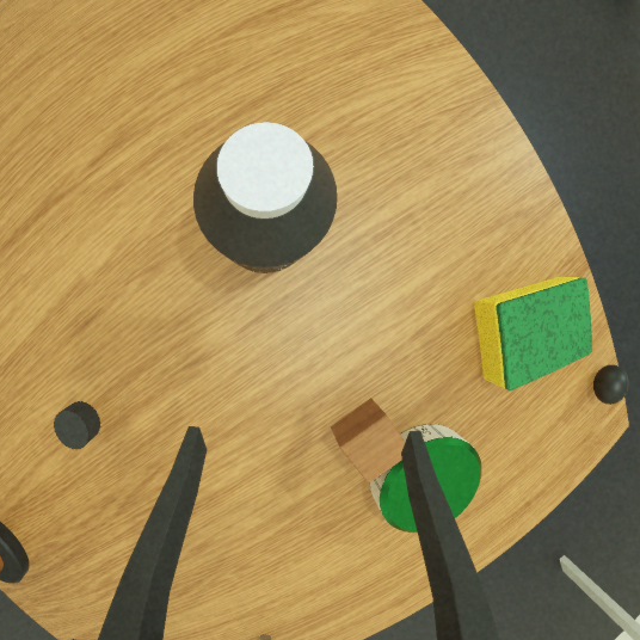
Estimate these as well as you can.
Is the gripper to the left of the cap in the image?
no
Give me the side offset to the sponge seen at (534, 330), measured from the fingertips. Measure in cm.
right by 16.5 cm
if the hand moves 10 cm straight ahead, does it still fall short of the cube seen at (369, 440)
no
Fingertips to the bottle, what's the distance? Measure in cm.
about 9.1 cm
